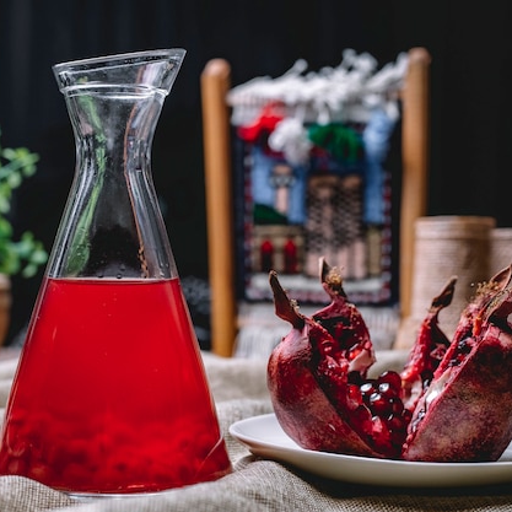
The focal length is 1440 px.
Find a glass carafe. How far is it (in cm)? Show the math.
Location: (111, 311)
Edges: (111, 491), (118, 57)
Span in pixels = √((118 − 111)² + (491 − 57)²) = 434 px
Actual span ≈ 18.2 cm
Distance = focal length × actual span / span in pixels = 1440 × 18.2 / 434 = 60.4 cm
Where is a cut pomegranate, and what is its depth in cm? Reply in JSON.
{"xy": [415, 398], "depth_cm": 64.5}
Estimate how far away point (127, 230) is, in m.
0.608
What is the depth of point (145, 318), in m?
0.602
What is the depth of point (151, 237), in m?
0.613
